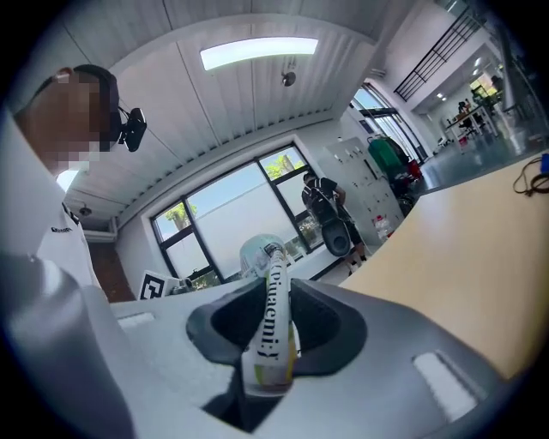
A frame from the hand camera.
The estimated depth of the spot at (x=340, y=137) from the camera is 1.98 m.
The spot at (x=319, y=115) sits 2.34 m from the camera.
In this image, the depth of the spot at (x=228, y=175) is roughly 2.37 m.
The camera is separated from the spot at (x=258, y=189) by 2.39 m.
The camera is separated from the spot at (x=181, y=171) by 1.85 m.
